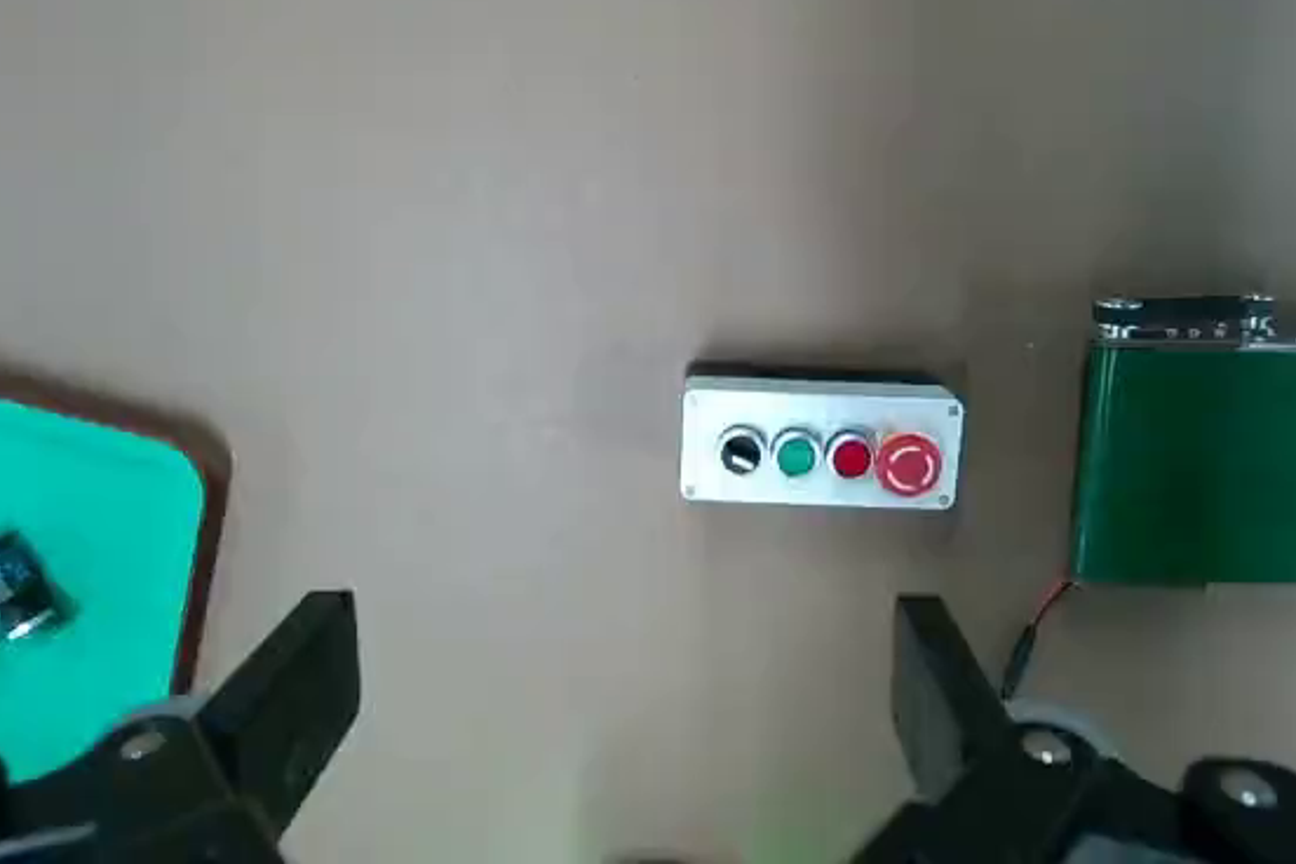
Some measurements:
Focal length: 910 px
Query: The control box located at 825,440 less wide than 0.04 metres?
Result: no
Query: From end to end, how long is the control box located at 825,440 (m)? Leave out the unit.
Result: 0.170
